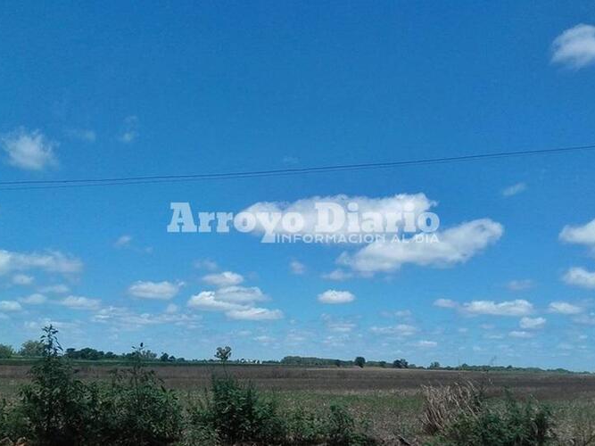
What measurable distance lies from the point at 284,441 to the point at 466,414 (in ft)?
14.3

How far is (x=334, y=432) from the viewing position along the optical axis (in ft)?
47.4

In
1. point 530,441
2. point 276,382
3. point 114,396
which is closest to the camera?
point 530,441

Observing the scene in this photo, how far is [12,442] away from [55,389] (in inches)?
81.6

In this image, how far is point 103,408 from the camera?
14.5 m

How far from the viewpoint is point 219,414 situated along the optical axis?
14667mm

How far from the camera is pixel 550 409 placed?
506 inches

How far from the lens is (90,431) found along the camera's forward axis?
14.4 metres

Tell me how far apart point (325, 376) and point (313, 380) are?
9402 mm

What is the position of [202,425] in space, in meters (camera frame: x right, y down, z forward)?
(-2.24, 4.76, 14.38)

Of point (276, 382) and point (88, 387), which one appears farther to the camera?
point (276, 382)

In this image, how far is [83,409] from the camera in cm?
1431

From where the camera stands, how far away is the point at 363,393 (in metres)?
36.1

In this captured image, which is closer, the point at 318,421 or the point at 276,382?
the point at 318,421

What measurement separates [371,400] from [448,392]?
572 inches

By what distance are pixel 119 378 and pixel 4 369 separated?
5187cm

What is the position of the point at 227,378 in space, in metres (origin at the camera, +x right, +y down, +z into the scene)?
(-1.74, 3.89, 15.31)

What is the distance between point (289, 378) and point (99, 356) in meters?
17.0

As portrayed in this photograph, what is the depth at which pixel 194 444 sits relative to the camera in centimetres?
1379

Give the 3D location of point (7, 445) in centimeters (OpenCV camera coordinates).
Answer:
(-694, 533, 1473)

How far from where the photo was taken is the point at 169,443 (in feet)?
48.0

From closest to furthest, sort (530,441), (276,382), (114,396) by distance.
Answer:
(530,441), (114,396), (276,382)

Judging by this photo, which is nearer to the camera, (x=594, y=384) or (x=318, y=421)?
(x=318, y=421)
